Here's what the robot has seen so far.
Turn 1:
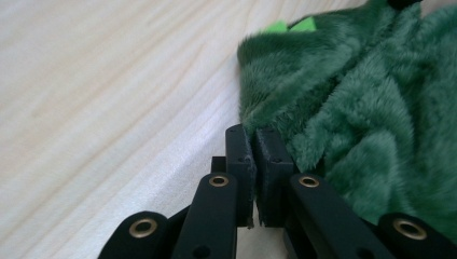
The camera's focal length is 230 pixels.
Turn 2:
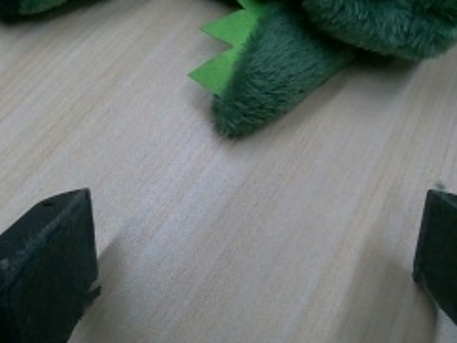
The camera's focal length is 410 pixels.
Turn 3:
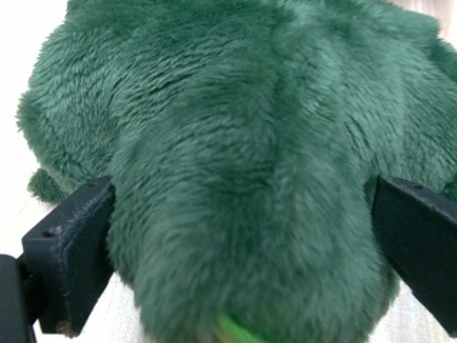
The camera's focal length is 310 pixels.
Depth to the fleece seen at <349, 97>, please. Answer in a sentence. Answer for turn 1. Along the camera's viewing axis, the fleece seen at <349, 97> is 9.6 cm out.
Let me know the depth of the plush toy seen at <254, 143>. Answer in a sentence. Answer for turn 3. Relative to the camera, the plush toy seen at <254, 143> sits at a depth of 7.1 cm.
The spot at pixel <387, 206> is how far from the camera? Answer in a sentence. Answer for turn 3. From where the picture was taken, the spot at pixel <387, 206> is about 8.6 cm away.
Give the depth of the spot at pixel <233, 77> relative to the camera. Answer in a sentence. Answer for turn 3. The distance between the camera and the spot at pixel <233, 77> comes out to 7.9 cm.
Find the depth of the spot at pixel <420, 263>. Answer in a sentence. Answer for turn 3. Looking through the camera, the spot at pixel <420, 263> is about 7.6 cm away.
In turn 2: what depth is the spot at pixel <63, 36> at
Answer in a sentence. The spot at pixel <63, 36> has a depth from the camera of 14.3 cm.
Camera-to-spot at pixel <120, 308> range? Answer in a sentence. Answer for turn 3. Judging by eye, the spot at pixel <120, 308> is 11.5 cm from the camera.
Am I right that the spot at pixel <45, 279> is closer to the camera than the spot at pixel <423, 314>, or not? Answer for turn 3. yes
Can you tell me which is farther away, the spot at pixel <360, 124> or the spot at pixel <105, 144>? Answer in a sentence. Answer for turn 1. Between the spot at pixel <360, 124> and the spot at pixel <105, 144>, the greater distance from the camera belongs to the spot at pixel <105, 144>.
